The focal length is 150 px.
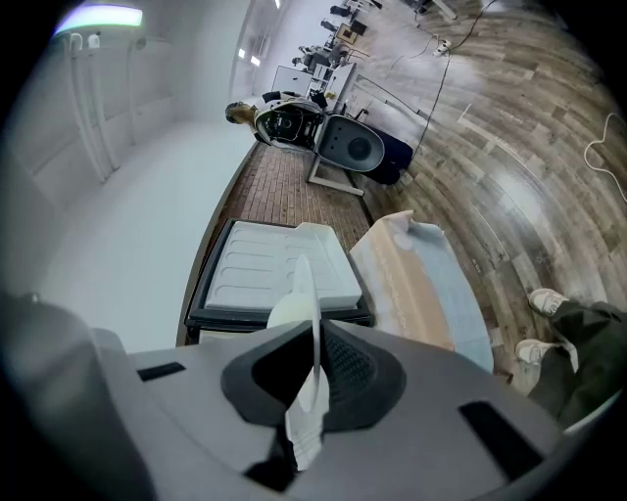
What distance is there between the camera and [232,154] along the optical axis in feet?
3.944

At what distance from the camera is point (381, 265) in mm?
422

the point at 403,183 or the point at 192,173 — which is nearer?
the point at 192,173

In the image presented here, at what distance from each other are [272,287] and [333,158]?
929mm

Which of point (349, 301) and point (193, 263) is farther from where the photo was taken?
point (193, 263)

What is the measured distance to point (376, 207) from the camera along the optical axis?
4.997ft

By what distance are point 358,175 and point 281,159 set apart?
104.7 centimetres

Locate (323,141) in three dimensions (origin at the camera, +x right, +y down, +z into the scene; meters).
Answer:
(0.051, -0.693, 0.815)

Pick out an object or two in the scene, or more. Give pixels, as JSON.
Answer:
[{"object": "plate", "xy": [306, 289]}]

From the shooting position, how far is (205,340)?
27.0 centimetres

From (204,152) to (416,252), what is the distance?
1.844 meters

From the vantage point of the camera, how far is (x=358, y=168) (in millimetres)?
969

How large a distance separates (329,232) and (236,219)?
36.9 centimetres

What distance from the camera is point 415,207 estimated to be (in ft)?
3.449

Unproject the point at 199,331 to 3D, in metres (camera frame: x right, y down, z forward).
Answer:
(-0.272, 0.190, 0.266)

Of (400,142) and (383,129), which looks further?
(383,129)

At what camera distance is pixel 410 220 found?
0.434m

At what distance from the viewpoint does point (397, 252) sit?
378 mm
